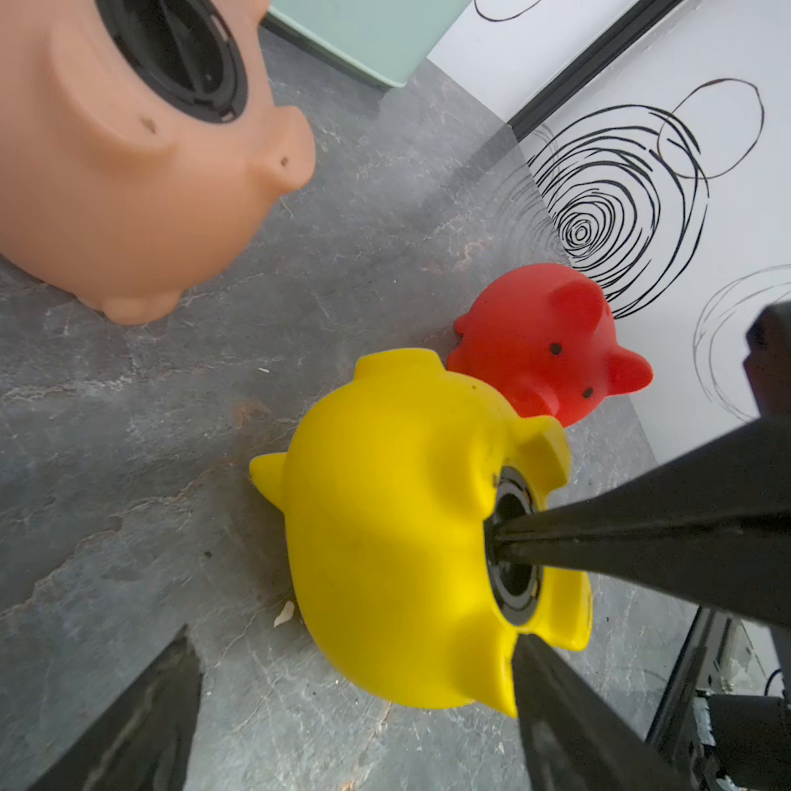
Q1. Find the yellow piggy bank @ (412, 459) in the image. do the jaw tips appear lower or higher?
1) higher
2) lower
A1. 2

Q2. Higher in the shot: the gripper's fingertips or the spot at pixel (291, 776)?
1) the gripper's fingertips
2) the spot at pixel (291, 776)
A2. 1

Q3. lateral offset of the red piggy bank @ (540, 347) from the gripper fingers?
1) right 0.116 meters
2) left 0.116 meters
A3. 1

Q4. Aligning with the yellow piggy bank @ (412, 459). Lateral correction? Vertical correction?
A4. right 0.017 meters, up 0.014 meters

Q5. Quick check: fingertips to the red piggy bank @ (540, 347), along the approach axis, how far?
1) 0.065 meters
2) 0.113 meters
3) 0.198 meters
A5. 3

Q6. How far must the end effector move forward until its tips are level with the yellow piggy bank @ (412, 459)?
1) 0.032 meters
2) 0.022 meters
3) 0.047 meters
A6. 3

